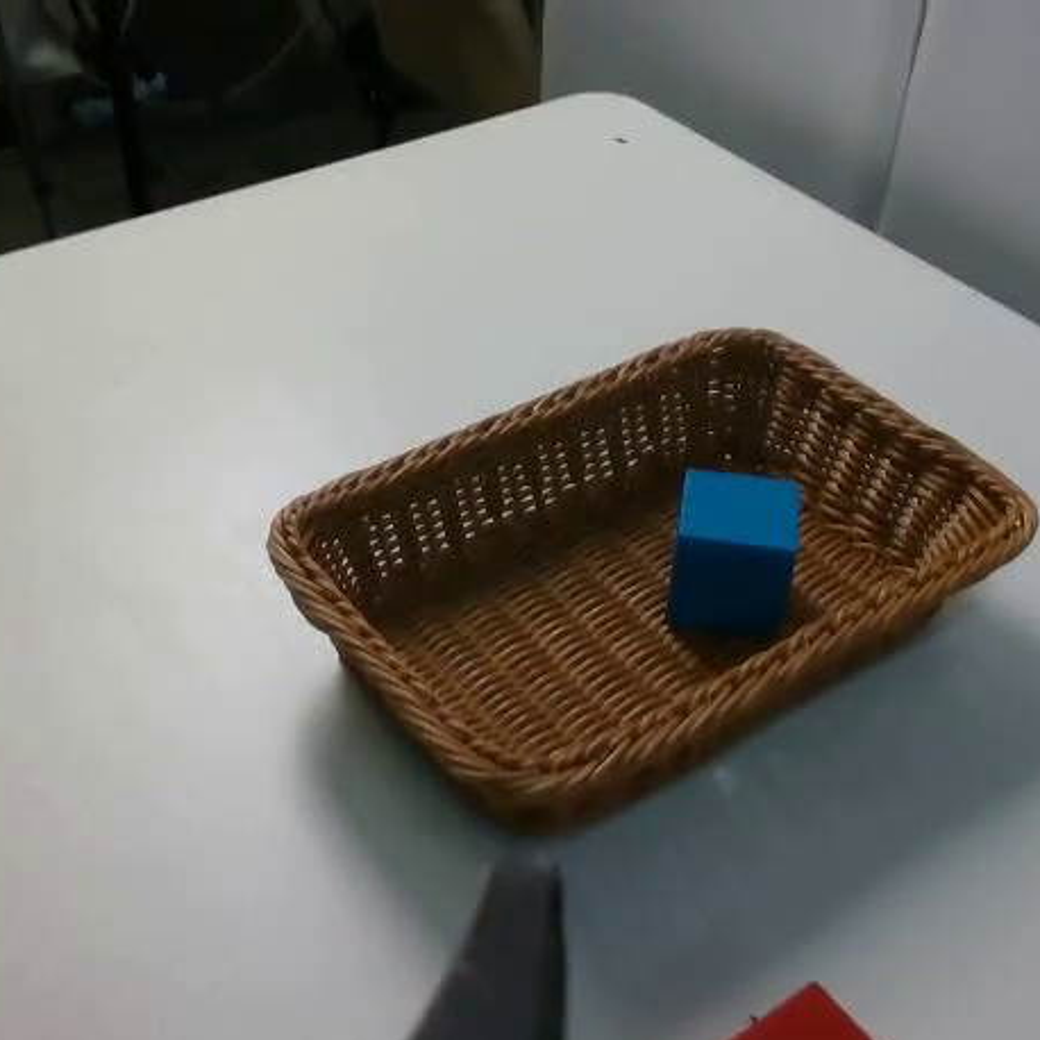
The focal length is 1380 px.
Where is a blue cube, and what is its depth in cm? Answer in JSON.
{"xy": [736, 546], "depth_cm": 58.0}
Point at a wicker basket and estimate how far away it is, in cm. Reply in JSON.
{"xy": [484, 573], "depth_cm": 64.3}
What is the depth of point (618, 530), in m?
0.669
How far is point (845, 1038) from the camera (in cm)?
42.8
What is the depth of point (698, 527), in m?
0.586
